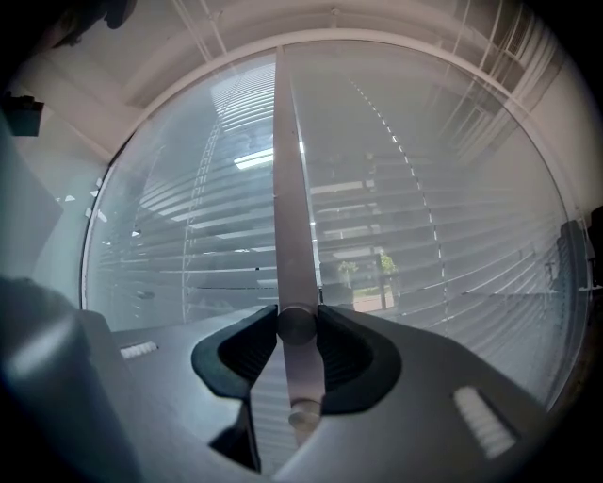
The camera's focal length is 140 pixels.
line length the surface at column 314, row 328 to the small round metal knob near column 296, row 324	14 mm
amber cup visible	false
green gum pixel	green gum not visible
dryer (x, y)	not visible
